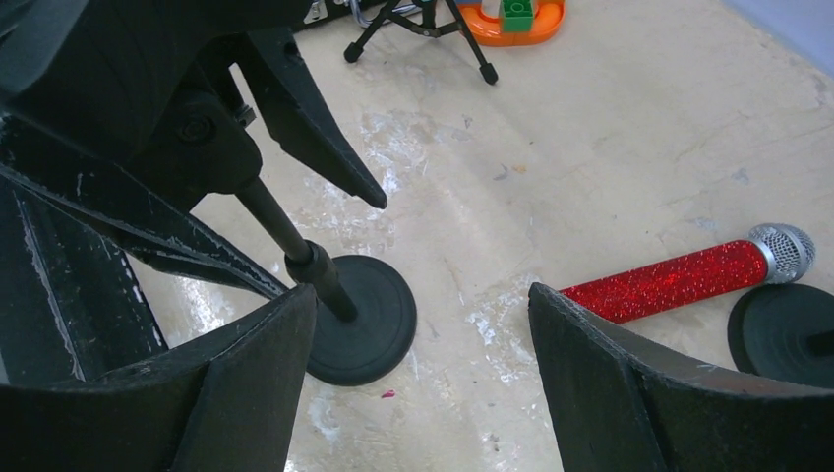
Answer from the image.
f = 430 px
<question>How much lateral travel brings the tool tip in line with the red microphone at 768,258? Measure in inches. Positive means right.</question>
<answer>10.8</answer>
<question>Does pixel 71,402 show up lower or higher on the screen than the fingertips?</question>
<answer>lower</answer>
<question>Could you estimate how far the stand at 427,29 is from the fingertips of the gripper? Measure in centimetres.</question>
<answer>40.8</answer>
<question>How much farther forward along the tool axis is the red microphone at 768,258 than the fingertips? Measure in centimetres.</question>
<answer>13.8</answer>
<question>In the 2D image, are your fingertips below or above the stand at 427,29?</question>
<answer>below</answer>
